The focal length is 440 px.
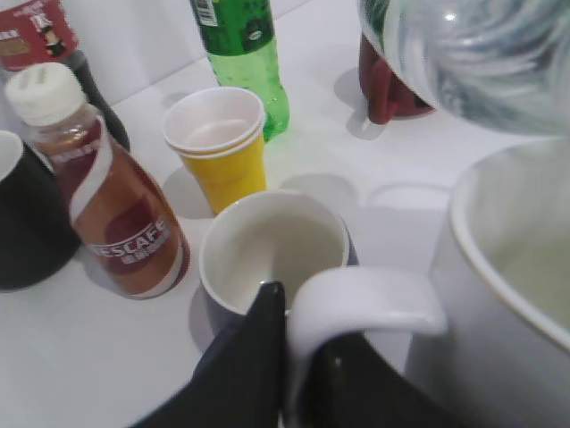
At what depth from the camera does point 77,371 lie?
11.02 inches

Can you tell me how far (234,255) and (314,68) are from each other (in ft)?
0.99

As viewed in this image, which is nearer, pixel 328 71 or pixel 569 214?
pixel 569 214

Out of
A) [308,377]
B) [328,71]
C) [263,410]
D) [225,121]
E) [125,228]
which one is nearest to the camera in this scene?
[263,410]

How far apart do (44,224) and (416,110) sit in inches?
12.45

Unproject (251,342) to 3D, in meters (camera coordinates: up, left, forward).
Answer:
(-0.025, 0.007, 0.087)

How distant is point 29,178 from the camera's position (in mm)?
303

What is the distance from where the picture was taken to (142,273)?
0.935 feet

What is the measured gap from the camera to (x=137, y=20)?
18.24 inches

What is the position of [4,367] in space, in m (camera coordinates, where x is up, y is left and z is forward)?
(-0.099, 0.180, 0.289)

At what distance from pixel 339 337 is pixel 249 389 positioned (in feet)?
0.08

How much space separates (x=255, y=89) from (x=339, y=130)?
0.09m

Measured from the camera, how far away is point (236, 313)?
0.20m

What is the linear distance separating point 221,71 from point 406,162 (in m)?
0.17

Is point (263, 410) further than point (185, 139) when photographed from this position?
No

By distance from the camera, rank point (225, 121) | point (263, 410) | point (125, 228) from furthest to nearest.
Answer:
point (225, 121) → point (125, 228) → point (263, 410)

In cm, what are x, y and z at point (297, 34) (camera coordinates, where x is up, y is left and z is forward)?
(22.2, -1.6, 53.7)

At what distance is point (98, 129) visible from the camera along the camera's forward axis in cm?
23.1

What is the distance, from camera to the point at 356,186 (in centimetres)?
35.3

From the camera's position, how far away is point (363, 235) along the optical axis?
319 mm

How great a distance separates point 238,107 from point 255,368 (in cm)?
26.7

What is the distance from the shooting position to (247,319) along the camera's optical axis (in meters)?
0.10
